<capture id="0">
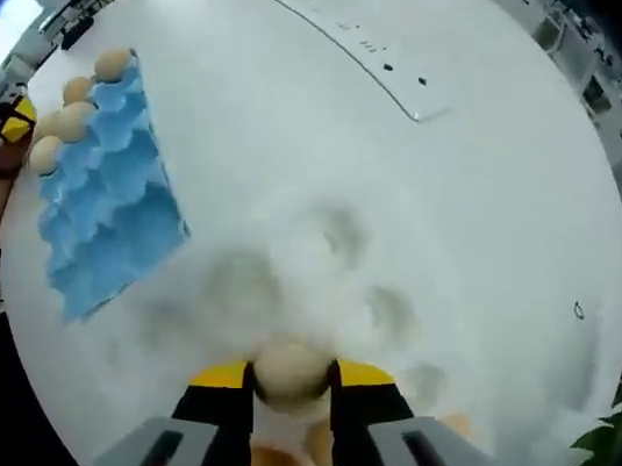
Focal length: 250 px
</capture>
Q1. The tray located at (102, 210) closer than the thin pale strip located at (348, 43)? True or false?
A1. True.

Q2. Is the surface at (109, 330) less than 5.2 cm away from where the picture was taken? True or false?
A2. False.

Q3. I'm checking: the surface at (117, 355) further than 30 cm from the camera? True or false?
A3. False.

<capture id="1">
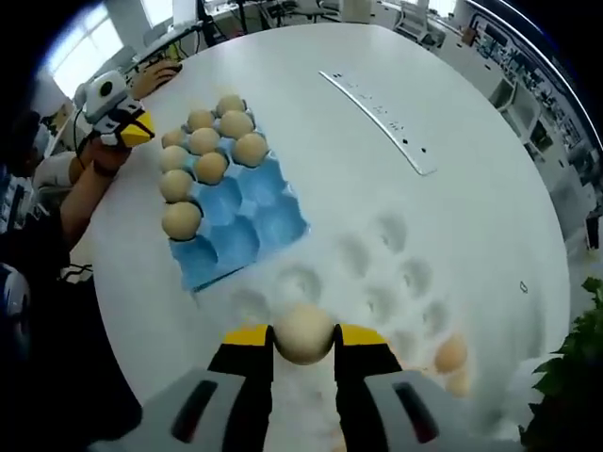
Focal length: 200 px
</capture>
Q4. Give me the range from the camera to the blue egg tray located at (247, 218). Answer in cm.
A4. 18.9 cm.

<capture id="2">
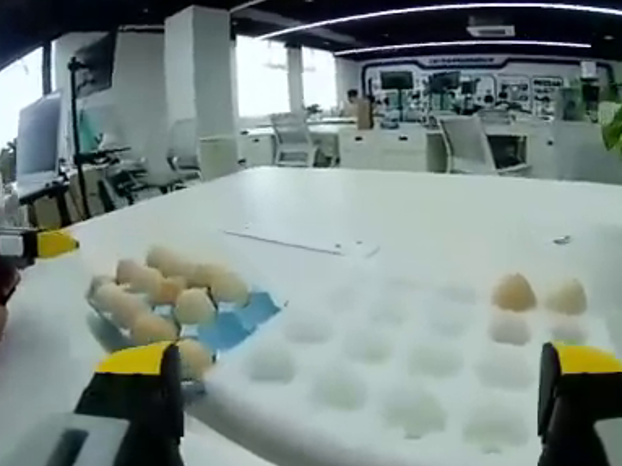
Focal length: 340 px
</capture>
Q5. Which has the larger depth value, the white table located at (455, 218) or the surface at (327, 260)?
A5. The white table located at (455, 218).

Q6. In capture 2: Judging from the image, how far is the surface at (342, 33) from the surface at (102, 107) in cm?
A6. 373.4 cm.

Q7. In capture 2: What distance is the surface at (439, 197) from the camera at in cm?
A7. 74.4 cm.

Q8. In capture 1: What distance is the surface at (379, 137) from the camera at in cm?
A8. 26.0 cm.

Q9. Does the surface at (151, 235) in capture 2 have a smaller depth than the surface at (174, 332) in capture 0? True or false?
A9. False.

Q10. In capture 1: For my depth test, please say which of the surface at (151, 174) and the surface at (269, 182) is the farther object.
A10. The surface at (151, 174).

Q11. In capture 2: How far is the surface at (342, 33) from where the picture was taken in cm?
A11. 472.0 cm.

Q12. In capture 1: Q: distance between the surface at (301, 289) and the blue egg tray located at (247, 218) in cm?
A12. 8.5 cm.

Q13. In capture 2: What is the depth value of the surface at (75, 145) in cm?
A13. 168.3 cm.

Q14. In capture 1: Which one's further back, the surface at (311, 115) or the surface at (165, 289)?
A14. The surface at (311, 115).

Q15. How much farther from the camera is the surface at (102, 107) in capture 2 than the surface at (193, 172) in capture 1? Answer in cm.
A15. 342.4 cm.

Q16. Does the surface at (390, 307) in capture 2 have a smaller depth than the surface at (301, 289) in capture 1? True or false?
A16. False.

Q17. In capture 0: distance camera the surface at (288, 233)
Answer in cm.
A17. 14.5 cm.

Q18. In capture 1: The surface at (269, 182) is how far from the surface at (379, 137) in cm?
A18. 18.0 cm.

